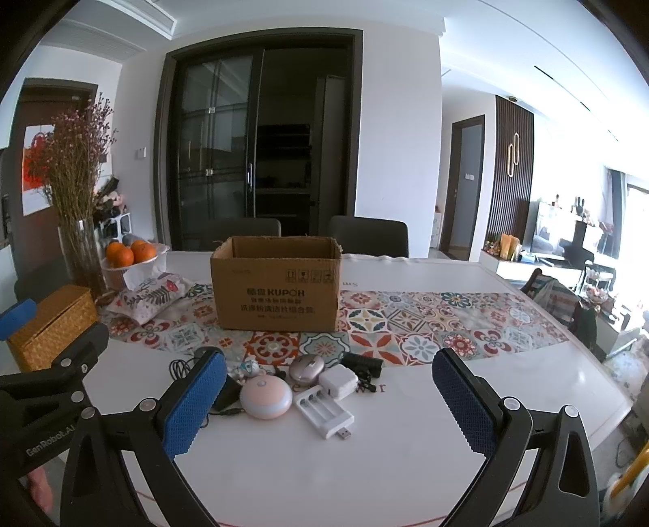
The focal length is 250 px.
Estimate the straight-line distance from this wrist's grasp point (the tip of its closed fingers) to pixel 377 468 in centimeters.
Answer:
21.4

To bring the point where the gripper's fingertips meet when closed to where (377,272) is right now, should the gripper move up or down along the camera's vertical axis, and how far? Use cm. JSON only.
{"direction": "up", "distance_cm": 5.9}

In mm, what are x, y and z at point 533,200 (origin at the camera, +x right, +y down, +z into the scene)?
(2600, -999, 2256)

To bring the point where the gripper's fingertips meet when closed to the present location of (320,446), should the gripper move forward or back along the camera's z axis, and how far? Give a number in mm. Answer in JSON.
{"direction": "forward", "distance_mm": 126}

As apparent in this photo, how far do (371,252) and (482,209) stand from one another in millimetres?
2332

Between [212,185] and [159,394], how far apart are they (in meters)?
1.768

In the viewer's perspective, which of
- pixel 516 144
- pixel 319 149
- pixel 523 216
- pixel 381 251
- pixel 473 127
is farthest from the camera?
pixel 473 127

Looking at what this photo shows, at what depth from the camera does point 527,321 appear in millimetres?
516

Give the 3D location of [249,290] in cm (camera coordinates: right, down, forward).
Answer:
(-13.8, 1.9, 42.2)

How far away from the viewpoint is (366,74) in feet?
4.145

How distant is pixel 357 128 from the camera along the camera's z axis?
4.714 feet

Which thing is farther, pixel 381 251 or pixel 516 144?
pixel 516 144

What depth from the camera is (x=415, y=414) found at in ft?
0.981

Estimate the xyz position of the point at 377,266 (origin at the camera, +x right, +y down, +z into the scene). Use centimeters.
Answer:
(16.4, -4.4, 83.5)

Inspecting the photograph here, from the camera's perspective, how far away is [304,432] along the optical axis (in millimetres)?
273

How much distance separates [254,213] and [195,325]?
1.440m

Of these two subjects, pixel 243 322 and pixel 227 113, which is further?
pixel 227 113

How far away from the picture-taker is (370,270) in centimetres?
78.8

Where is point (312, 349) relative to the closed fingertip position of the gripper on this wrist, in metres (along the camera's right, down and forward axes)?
(-0.030, 0.088, 0.299)

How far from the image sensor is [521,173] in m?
2.140

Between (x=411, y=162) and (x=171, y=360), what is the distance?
1.733 m

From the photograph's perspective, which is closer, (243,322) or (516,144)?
(243,322)

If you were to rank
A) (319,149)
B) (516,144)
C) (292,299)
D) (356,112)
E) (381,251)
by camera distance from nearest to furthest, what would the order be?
(292,299) → (381,251) → (356,112) → (319,149) → (516,144)

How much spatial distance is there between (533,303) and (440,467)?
2.210 feet

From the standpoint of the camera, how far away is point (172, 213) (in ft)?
5.628

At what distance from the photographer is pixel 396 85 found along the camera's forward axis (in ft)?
4.257

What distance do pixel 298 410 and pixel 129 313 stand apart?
0.414 m
